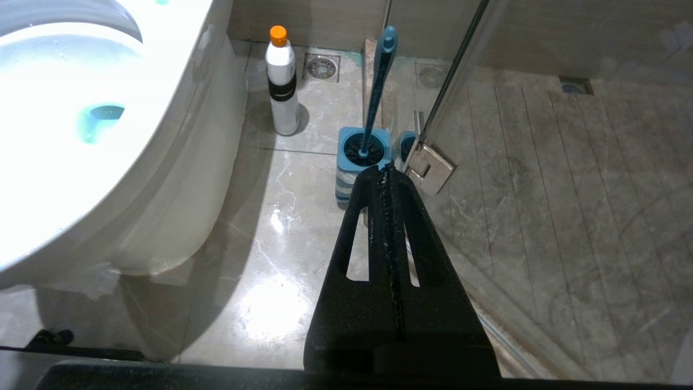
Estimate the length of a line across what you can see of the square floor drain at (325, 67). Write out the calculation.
True size ≈ 9.4 cm
Edges: (303, 66), (338, 69)
Apparent size = sqrt((338 - 303)^2 + (69 - 66)^2) = 35 px
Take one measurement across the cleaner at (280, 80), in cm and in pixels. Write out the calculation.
True size ≈ 5.8 cm
Edges: (268, 82), (296, 78)
Apparent size = sqrt((296 - 268)^2 + (82 - 78)^2) = 28 px
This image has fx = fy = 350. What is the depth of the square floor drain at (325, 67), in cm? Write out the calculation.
Depth = focal length * true size / apparent size = 350 * 9.4 / 35 = 94.0 cm
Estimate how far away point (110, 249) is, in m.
0.412
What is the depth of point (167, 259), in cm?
63.6
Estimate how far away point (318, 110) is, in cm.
88.4
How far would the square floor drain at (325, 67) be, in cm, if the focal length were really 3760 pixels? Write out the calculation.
Depth = focal length * true size / apparent size = 3760 * 9.4 / 35 = 1009.8 cm
